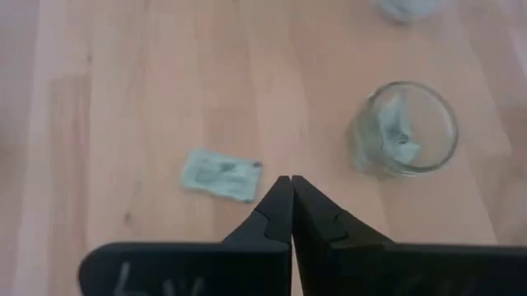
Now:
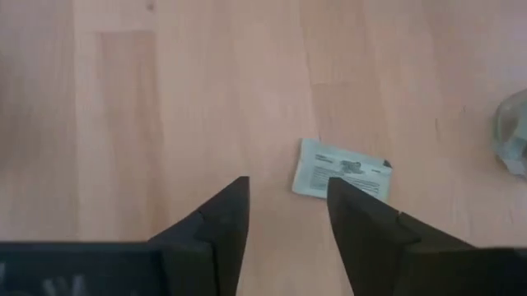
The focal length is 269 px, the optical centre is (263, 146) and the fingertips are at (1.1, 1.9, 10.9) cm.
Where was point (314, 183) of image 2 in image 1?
[198, 179]
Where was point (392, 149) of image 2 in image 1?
[263, 153]
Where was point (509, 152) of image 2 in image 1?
[359, 153]
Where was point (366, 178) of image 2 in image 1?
[239, 176]
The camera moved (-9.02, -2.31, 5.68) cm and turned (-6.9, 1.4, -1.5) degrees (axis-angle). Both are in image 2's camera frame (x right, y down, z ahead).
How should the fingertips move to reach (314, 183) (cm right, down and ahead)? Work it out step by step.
In image 1: (198, 179)
Lens distortion: small
With the camera's turn undone = (198, 179) rotated by (6.9, -1.4, 1.5) degrees = (191, 145)
Parallax in x = 191 − 314 = -123 px
Pixels from centre = 191 − 263 = -72 px
Depth = (focal length × move right − pixels from centre × move ahead) / parallax = (269 × (-9.02) − (-72) × 5.68) / (-123) = (-2426.38 − (-408.96)) / (-123) = -2017.42 / (-123) = 16.4 cm
Right of the camera = (x − centre x) × depth / focal length = (314 − 263) × 16.4 / 269 = 3.1 cm
Down from the camera = (y − centre y) × depth / focal length = (183 − 146) × 16.4 / 269 = 2.3 cm
Offset = (right, down, depth) − fingertips = (3.1, 2.3, 16.4) − (1.1, 1.9, 10.9) = (2.0, 0.4, 5.5) cm
Would closing now pinch that exact spot? no
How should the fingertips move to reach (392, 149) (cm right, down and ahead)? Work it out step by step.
In image 1: (263, 153)
Lens distortion: small
With the camera's turn undone = (263, 153) rotated by (6.9, -1.4, 1.5) degrees = (257, 120)
Parallax in x = 257 − 392 = -135 px
Pixels from centre = 257 − 263 = -6 px
Depth = (focal length × move right − pixels from centre × move ahead) / parallax = (269 × (-9.02) − (-6) × 5.68) / (-135) = (-2426.38 − (-34.08)) / (-135) = -2392.3 / (-135) = 17.7 cm
Right of the camera = (x − centre x) × depth / focal length = (392 − 263) × 17.7 / 269 = 8.5 cm
Down from the camera = (y − centre y) × depth / focal length = (149 − 146) × 17.7 / 269 = 0.2 cm
Offset = (right, down, depth) − fingertips = (8.5, 0.2, 17.7) − (1.1, 1.9, 10.9) = (7.4, -1.7, 6.8) cm
Would closing now pinch that exact spot? no
